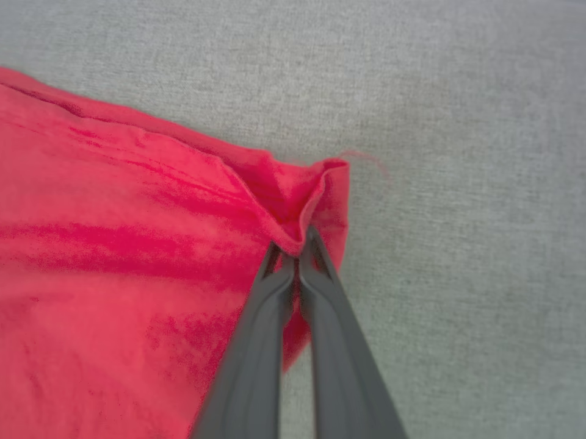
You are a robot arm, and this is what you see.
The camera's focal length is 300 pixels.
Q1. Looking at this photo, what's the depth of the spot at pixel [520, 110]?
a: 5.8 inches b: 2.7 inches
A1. a

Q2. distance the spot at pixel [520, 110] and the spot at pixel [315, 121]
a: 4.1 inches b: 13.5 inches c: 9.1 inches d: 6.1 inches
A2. a

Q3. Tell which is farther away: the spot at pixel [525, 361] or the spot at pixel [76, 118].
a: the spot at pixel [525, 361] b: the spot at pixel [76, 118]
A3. b

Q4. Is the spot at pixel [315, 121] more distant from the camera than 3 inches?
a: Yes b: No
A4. a

